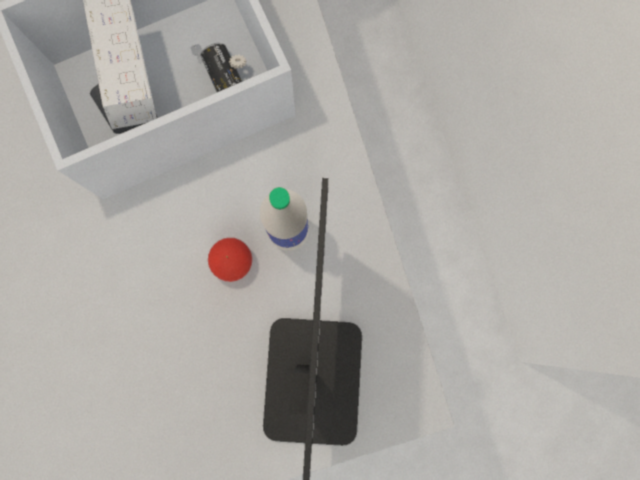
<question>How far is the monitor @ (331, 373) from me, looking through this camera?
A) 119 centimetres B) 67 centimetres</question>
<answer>A)</answer>
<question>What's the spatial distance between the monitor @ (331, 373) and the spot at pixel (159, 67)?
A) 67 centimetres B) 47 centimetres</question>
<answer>A)</answer>
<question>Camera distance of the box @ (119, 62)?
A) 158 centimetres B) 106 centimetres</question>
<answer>B)</answer>
